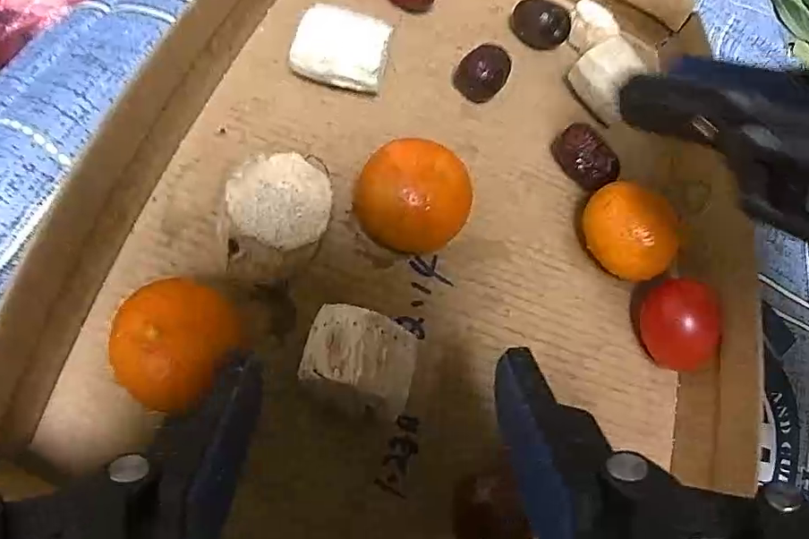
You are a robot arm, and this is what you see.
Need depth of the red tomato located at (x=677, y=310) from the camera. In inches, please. 6.3 inches
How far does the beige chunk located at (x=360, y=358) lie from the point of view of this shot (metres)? 0.123 metres
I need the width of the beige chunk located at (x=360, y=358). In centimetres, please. 2.7 centimetres
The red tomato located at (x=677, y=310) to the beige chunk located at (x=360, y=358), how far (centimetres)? 10.9 centimetres
